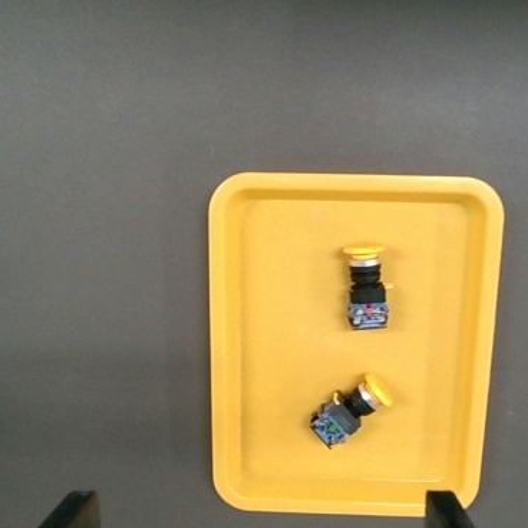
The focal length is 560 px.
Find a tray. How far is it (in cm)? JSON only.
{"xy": [286, 349], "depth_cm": 55.2}
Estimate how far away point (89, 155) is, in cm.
52.7
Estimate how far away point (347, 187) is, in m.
0.50
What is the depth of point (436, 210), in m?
0.52
